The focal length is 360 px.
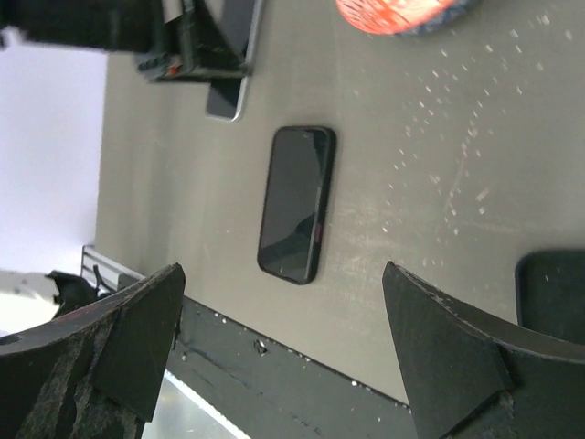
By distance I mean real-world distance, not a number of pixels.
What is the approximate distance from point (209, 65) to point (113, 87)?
414 millimetres

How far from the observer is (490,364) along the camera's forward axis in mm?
71

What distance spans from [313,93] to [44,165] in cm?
61.3

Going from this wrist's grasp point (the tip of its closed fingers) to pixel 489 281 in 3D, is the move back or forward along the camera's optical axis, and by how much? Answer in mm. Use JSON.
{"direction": "forward", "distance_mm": 94}

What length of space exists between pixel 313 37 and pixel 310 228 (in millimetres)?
189

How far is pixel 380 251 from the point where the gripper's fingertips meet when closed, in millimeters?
168

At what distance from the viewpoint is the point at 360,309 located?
31.0cm

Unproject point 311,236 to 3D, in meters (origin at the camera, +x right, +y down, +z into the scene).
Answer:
(0.018, 0.013, 0.334)

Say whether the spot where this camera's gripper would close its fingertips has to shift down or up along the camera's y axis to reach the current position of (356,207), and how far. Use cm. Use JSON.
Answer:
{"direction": "up", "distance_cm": 3.4}

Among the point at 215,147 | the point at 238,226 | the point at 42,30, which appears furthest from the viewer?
the point at 215,147

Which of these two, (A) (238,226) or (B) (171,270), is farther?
(A) (238,226)

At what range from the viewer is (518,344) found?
2.79 inches

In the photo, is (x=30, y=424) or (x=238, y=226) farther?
(x=238, y=226)

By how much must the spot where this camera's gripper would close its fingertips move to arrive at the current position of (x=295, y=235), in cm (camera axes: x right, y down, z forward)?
(0.7, -0.8, 19.7)

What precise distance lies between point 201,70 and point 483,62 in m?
0.252

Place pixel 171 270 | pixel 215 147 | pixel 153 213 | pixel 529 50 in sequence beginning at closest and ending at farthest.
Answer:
pixel 171 270
pixel 529 50
pixel 215 147
pixel 153 213

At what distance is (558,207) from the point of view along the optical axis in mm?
217

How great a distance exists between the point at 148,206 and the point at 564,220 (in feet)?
1.762

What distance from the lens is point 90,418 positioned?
78 millimetres

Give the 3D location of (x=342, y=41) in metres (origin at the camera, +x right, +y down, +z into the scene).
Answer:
(0.046, -0.166, 0.327)

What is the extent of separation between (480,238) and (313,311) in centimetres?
16.5

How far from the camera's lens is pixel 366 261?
0.307m

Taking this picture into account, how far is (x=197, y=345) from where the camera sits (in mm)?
468

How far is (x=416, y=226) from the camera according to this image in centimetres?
27.8

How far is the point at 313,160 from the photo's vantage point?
0.333 meters

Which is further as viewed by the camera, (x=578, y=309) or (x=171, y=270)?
(x=578, y=309)

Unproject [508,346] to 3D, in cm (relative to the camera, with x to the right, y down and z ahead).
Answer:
(4.2, 2.4, 6.9)
